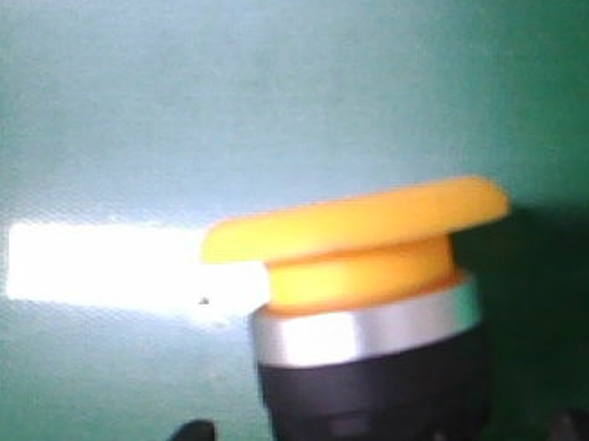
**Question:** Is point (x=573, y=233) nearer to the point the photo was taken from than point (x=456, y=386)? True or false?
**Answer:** False

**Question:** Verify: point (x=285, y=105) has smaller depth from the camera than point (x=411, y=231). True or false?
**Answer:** False

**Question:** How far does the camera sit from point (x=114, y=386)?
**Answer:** About 16.4 centimeters

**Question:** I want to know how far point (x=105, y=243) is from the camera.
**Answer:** About 16.7 centimeters

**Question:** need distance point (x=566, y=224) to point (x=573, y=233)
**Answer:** About 0.2 centimeters

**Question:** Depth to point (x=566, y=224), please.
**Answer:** About 14.6 centimeters

